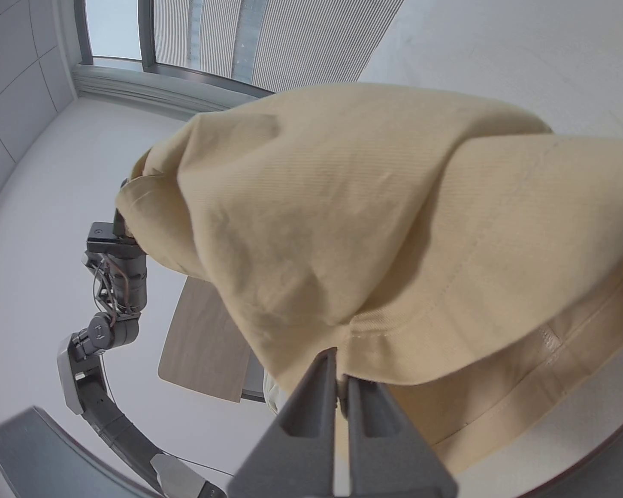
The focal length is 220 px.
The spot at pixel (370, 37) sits 95.2 centimeters from the camera.
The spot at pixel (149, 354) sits 88.7 centimeters from the camera.
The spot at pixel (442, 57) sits 21.0 centimeters from the camera.
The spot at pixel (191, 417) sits 82.1 centimeters from the camera.
